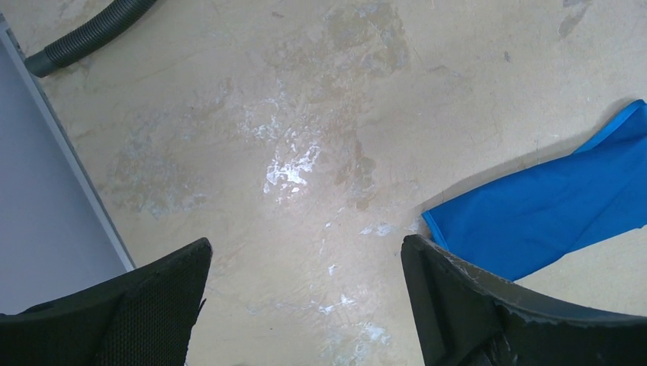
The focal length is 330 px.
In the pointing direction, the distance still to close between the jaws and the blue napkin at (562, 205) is 113 millimeters.
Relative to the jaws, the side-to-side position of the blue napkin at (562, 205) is 231 millimeters to the right.
